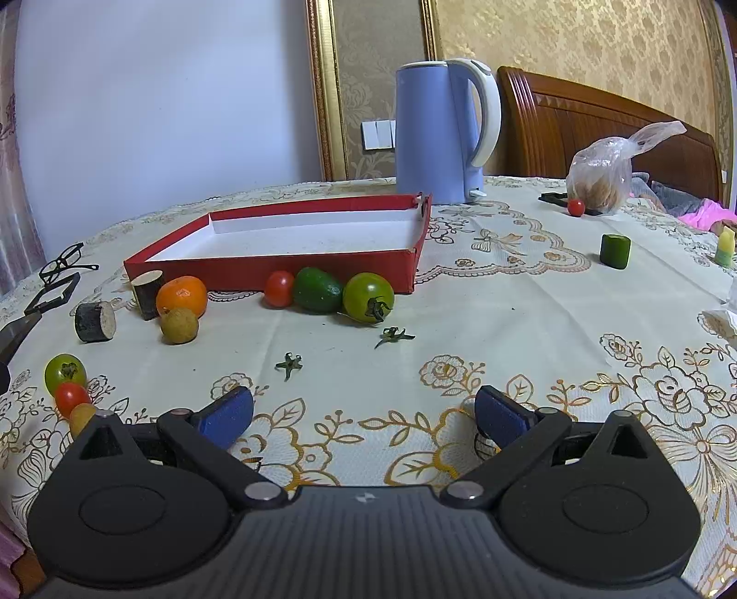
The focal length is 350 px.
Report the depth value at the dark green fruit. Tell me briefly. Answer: Looks like 23.9 centimeters.
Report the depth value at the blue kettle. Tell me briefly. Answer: Looks like 45.3 centimeters.
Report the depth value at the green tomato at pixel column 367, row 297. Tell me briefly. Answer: Looks like 21.8 centimeters.
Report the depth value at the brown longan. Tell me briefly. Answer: Looks like 21.9 centimeters.
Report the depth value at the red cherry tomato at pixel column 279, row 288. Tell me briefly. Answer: Looks like 25.5 centimeters.
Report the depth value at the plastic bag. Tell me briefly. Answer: Looks like 38.9 centimeters.
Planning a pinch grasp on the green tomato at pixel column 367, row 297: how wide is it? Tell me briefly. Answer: Around 3.4 centimeters, I'd say.
